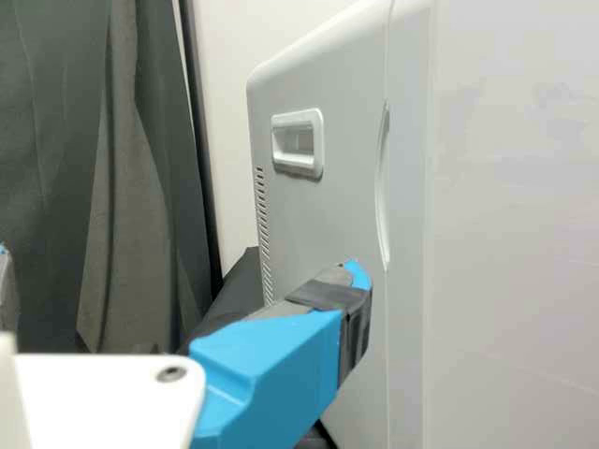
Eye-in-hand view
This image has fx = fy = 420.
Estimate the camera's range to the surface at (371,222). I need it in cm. 25.2 centimetres
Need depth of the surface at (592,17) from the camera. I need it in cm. 18.2 centimetres
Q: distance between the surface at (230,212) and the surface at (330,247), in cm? 72.5 centimetres
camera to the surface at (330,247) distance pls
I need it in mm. 320 millimetres
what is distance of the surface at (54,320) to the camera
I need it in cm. 80.2 centimetres
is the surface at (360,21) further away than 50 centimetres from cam No
